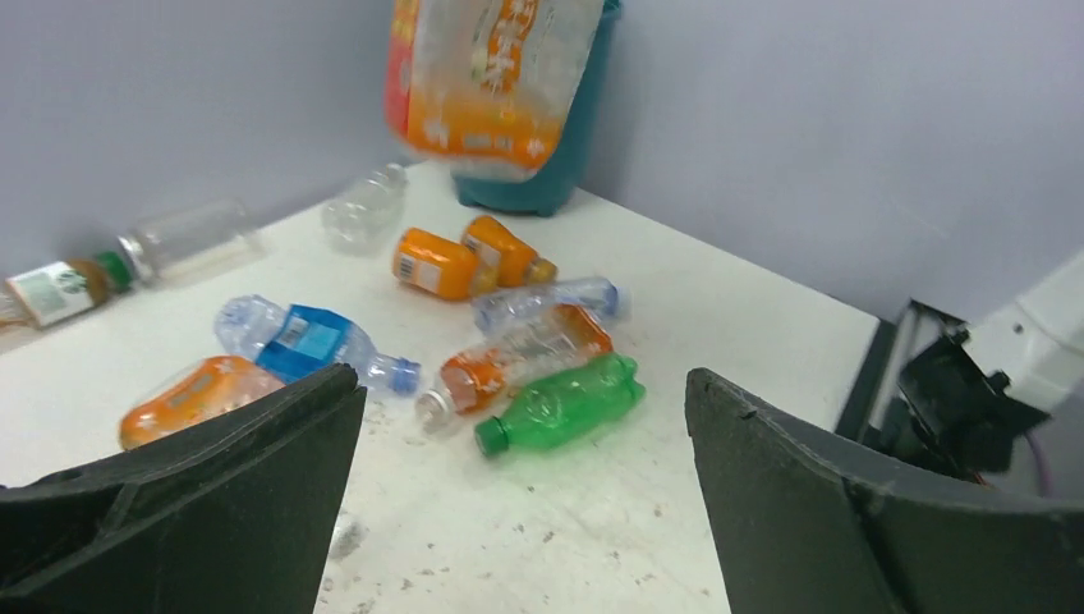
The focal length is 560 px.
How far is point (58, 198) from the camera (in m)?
0.537
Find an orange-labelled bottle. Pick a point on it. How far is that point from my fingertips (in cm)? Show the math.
Where the fingertips would meet: at (519, 376), depth: about 14.9 cm
Orange-labelled bottle: at (435, 262), depth: about 61.5 cm
Ahead = object depth - fingertip depth = 61.5 - 14.9 = 46.6 cm
Right of the fingertips: about -11.0 cm
Down from the fingertips: about -7.3 cm
Distance = sqrt(ahead^2 + right^2 + down^2) = sqrt(46.6^2 + (-11.0)^2 + (-7.3)^2) = 48.4 cm
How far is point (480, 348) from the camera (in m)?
0.536
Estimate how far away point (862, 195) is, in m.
0.697
